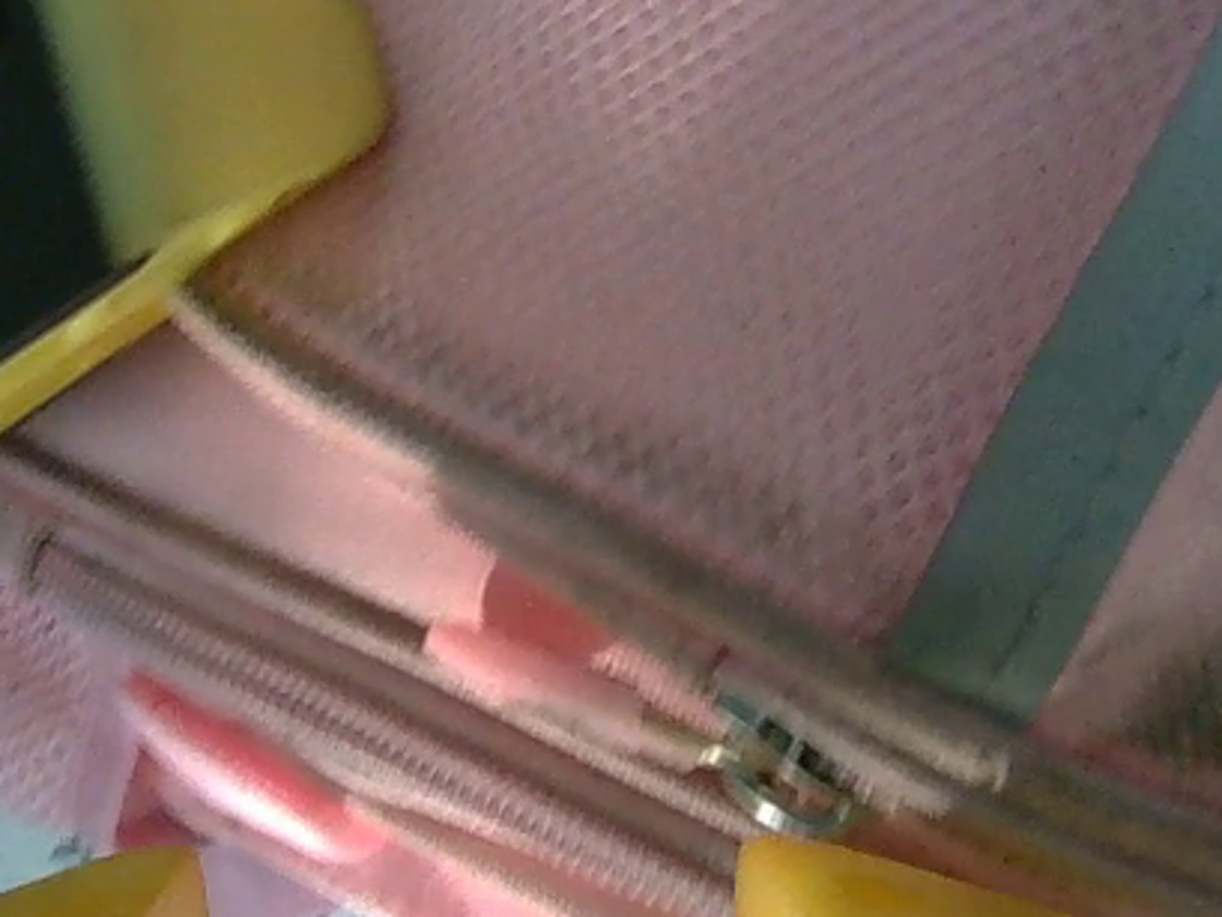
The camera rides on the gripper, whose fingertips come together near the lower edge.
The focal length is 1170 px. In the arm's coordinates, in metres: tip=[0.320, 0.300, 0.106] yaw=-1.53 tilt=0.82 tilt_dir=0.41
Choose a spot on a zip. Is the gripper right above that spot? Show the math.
Zip: pixel (389, 688)
Where the gripper would land: (560, 892)
Offset right in the image ≈ -0.012 m
Offset up in the image ≈ 0.020 m
Image right, in the arm's axes = (cos(yaw), sin(yaw)) = (cos(-1.53), sin(-1.53)) = (0.041, -0.999)
Image up, in the arm's axes = (-sin(yaw), cos(yaw)) = (0.999, 0.041)
Move = offset right * image right + offset up * image up = -0.012 * (0.041, -0.999) + 0.020 * (0.999, 0.041) = (0.019, 0.013) m
Goal = tip + move = (0.320, 0.300) + (0.019, 0.013) = (0.339, 0.313) m
Distance to move = sqrt(0.019^2 + 0.013^2) = 0.023 m
Lined up (within 0.02 m)? 0.023 >= 0.02, so no
